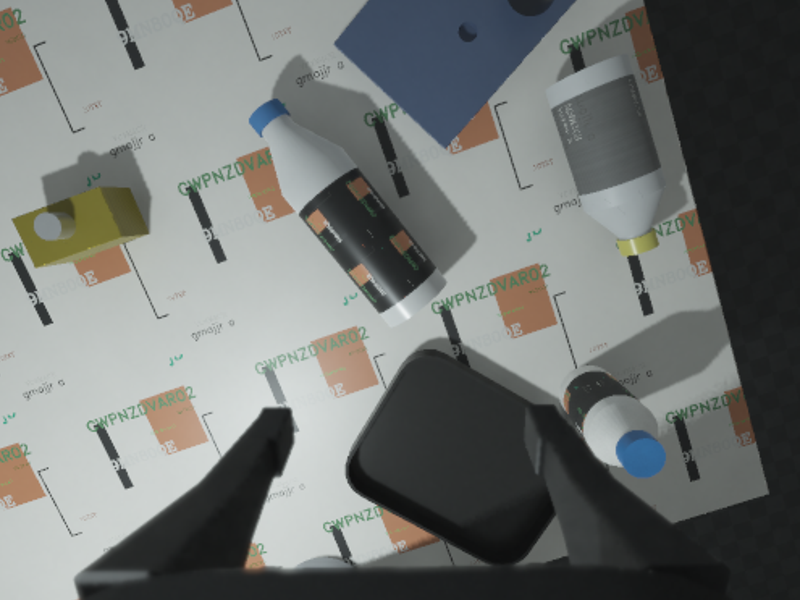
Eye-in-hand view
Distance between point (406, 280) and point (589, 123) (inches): 7
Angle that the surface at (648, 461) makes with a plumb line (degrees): 90
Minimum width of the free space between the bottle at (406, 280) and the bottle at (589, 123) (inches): 5
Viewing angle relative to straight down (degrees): 12
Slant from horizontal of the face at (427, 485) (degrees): 0
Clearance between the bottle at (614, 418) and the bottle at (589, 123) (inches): 4
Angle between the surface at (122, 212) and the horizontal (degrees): 90
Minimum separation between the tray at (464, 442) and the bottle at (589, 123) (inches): 6
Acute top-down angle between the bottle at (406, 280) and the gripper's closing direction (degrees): 52
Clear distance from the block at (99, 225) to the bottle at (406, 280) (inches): 5
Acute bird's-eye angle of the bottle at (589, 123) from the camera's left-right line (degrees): 68
